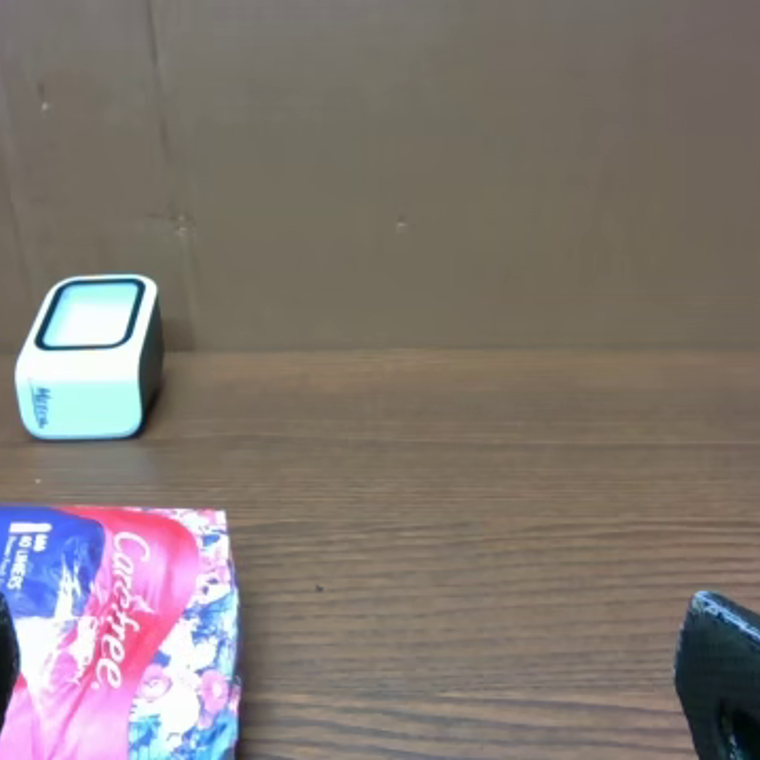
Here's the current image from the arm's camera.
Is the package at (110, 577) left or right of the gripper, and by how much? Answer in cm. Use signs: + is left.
+9.3
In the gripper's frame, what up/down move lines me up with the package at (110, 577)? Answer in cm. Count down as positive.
+11.5
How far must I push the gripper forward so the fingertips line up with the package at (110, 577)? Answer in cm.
14.2
